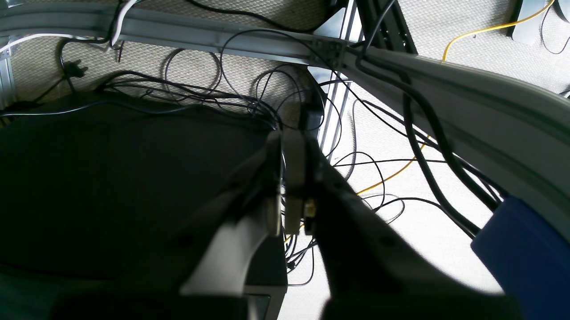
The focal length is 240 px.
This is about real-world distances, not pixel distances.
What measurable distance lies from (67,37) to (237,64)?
35.9 cm

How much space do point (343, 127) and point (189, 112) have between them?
402 millimetres

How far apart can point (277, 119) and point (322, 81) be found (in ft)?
0.523

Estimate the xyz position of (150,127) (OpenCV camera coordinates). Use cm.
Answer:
(-27.8, -7.0, 48.2)

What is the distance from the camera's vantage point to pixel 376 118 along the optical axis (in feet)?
2.200

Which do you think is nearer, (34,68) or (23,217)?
(23,217)

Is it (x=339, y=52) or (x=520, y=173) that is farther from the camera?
(x=339, y=52)

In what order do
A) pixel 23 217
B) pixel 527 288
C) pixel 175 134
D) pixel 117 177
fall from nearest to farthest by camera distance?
1. pixel 527 288
2. pixel 23 217
3. pixel 117 177
4. pixel 175 134

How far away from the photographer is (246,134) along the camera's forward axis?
57.6 cm

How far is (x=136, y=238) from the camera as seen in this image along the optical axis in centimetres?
26.8

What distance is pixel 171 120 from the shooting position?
1.745 ft

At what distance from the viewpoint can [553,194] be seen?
0.130 m

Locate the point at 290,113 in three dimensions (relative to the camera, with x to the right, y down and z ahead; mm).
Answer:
(3, -135, 664)

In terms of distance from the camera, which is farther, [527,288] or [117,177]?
[117,177]

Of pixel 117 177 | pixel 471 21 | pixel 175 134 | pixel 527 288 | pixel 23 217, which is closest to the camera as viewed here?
pixel 527 288

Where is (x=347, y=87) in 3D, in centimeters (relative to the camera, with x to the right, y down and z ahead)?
(13.9, -18.2, 58.3)

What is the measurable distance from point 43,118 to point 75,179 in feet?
0.708

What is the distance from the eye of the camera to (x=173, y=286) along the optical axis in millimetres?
51

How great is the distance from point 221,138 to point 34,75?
0.503 meters

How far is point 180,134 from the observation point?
1.616 feet

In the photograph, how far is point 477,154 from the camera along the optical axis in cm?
18.0

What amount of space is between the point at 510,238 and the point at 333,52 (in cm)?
48.5

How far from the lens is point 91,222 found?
270 millimetres
